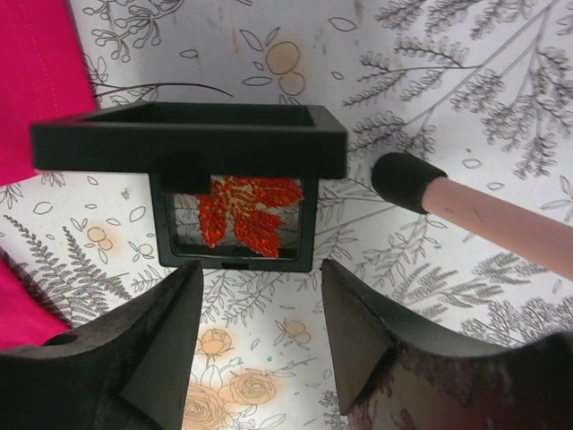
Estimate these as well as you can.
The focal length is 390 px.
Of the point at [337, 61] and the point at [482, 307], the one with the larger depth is the point at [482, 307].
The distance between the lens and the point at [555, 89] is 15.1 cm.
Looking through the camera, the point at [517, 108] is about 15.4 cm away.
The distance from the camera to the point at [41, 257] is 18.4 cm.
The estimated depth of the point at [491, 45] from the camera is 14.4 cm.
